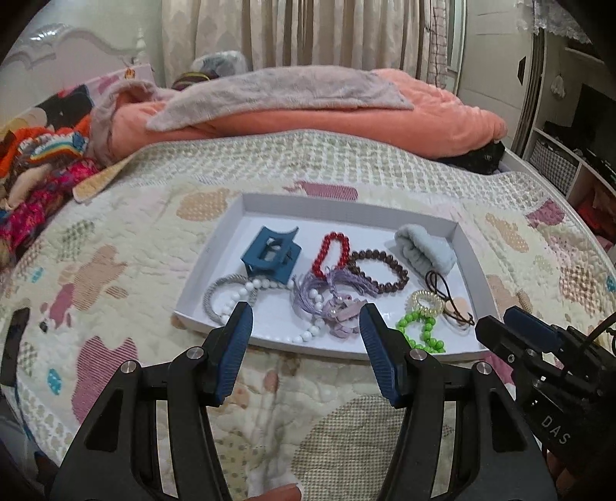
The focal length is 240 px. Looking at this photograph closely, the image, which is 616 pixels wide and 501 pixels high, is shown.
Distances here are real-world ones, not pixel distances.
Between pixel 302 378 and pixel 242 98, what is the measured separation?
0.620m

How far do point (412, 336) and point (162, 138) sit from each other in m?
0.724

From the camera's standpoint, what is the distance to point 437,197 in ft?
1.402

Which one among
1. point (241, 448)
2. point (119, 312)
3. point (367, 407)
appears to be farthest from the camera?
point (119, 312)

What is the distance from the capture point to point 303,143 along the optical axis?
509 mm

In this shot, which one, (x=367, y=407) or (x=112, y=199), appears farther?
(x=112, y=199)

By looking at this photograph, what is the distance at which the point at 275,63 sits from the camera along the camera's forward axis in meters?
1.336

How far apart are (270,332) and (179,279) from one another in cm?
13.8

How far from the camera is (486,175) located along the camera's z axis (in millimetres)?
533

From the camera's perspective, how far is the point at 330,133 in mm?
520

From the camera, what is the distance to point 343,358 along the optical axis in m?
0.203

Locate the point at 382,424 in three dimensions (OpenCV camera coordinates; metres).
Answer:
(0.067, 0.148, 0.157)

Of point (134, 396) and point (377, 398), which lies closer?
point (134, 396)

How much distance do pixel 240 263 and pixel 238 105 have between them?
18.17 inches

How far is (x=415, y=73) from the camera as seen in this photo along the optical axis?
1.270m

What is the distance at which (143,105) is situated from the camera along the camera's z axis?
52.6cm

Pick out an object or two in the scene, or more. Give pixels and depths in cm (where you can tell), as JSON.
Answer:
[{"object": "glossy red bead bracelet", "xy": [333, 253]}, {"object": "plush coral blanket", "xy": [347, 123], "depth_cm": 51.5}, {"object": "quilted cotton bedspread", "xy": [116, 239], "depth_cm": 31.0}, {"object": "grey fleece throw", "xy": [277, 93], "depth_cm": 51.5}, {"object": "fluffy pale blue scrunchie", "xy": [424, 247], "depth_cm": 26.0}, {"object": "peach disc", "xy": [458, 305], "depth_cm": 23.4}]

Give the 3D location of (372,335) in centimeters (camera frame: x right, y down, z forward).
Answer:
(3.0, 3.6, 9.7)
